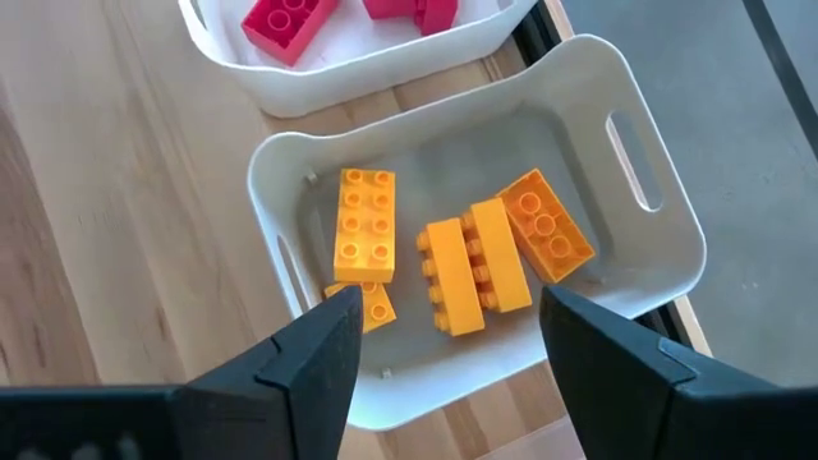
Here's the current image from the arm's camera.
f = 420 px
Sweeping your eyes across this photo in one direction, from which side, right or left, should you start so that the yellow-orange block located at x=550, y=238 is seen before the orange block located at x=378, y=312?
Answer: right
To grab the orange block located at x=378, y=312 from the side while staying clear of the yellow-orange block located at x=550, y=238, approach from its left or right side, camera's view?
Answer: left
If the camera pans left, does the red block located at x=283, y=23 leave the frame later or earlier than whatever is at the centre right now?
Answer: later
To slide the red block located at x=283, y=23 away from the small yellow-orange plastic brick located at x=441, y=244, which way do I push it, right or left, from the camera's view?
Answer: left
